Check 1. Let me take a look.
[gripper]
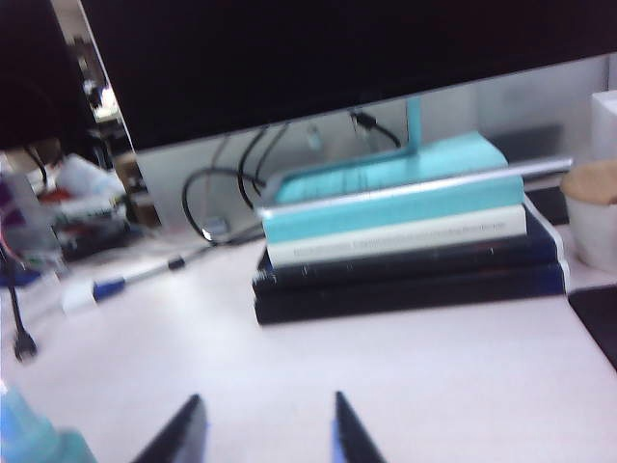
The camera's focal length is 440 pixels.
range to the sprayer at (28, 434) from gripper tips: 0.21 meters
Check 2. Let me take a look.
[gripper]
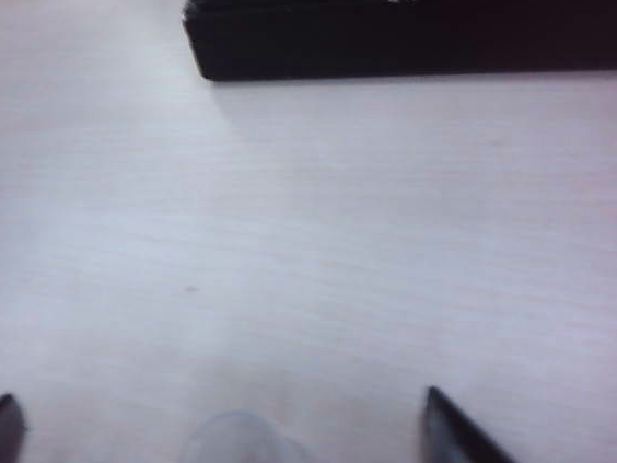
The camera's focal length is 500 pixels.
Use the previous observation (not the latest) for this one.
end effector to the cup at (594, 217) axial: 0.28 meters
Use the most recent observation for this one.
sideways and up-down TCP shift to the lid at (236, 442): 0.00 meters right, 0.02 meters down
